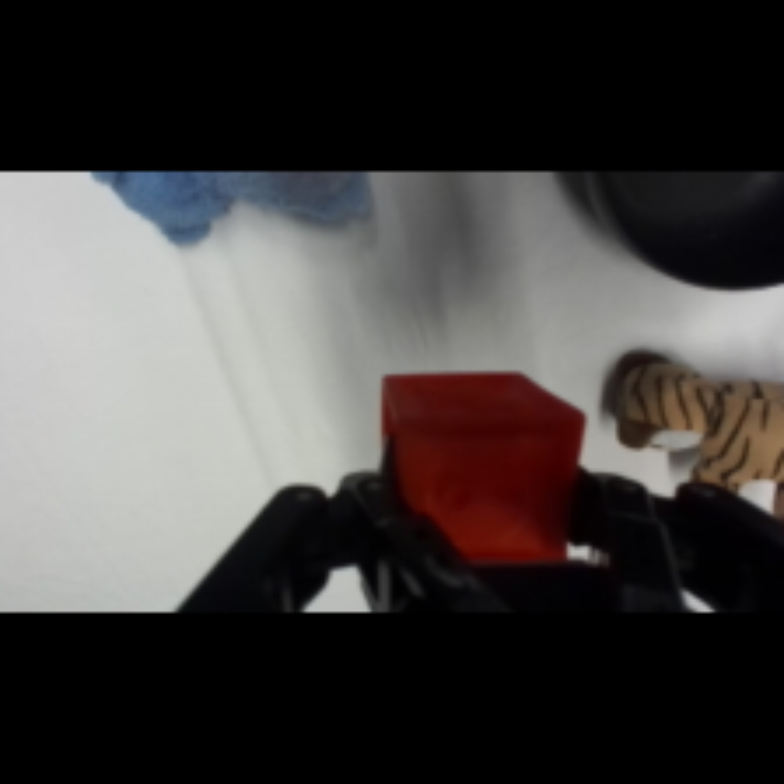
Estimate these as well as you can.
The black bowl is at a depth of 268 millimeters.
